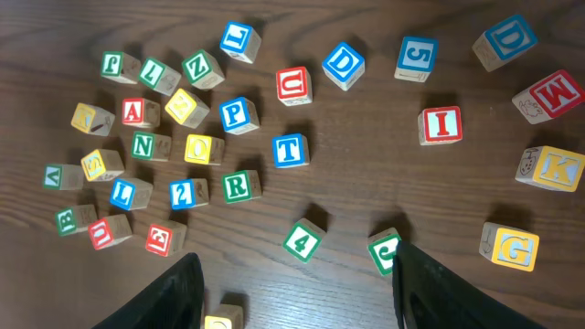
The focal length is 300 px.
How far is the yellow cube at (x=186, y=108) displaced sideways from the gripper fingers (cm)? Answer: Left by 11.5 centimeters.
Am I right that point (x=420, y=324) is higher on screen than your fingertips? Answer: No.
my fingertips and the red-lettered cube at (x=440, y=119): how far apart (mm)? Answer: 222 millimeters.
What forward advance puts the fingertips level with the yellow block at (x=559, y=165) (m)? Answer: 0.142 meters.
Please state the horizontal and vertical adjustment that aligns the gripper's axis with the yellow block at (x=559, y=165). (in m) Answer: Right by 0.214 meters, then down by 0.028 meters.
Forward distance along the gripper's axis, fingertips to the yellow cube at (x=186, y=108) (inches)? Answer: 9.7 inches.
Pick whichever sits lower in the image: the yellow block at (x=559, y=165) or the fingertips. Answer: The fingertips.
